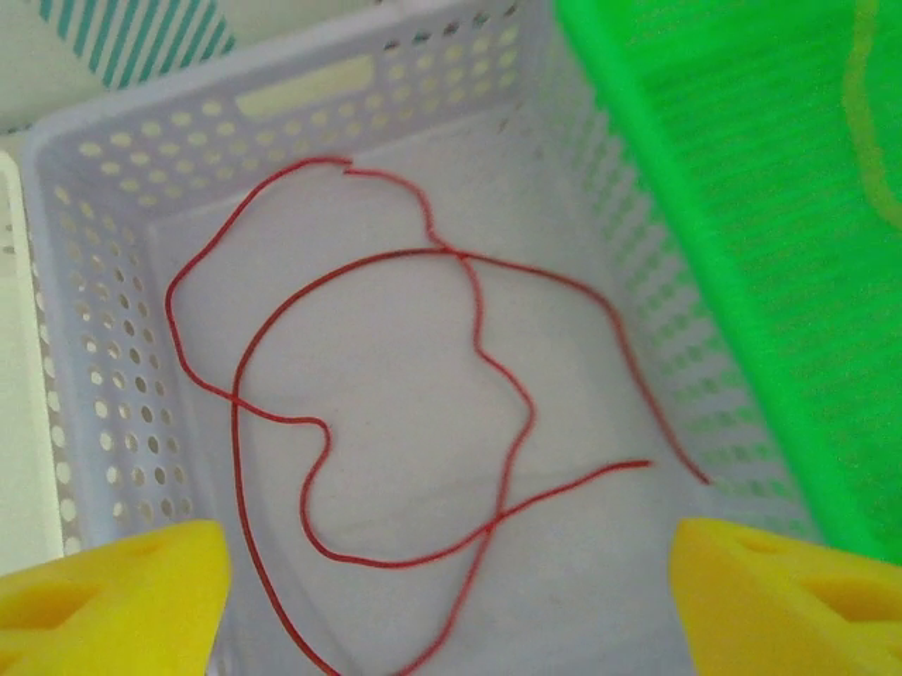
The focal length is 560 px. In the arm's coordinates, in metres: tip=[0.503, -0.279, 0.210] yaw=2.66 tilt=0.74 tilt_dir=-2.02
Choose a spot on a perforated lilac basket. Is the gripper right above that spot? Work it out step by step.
Perforated lilac basket: at (99, 282)
Spot straight below the gripper: (458, 517)
Error right in the picture ~ -0.164 m
Error up in the picture ~ 0.106 m
Picture right, in the arm's axes = (cos(yaw), sin(yaw)) = (cos(2.66), sin(2.66)) = (-0.886, 0.463)
Picture up, in the arm's axes = (-sin(yaw), cos(yaw)) = (-0.463, -0.886)
Move = error right * picture right + error up * picture up = -0.164 * (-0.886, 0.463) + 0.106 * (-0.463, -0.886) = (0.096, -0.170) m
New position = tip + move = (0.503, -0.279) + (0.096, -0.170) = (0.599, -0.449) m
Distance to move = sqrt(0.096**2 + (-0.170)**2) = 0.195 m
Lined up (within 0.02 m)? 0.195 >= 0.02, so no
